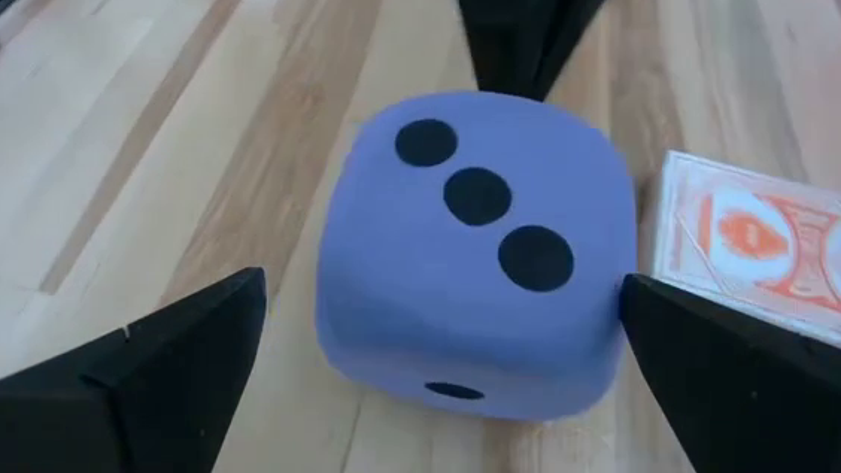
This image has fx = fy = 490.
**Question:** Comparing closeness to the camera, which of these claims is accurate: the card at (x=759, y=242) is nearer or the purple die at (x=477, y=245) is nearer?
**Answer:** the purple die is nearer

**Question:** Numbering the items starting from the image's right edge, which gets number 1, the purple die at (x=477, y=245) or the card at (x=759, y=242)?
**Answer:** the card

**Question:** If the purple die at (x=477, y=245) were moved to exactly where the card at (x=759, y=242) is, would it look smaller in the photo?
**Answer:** yes

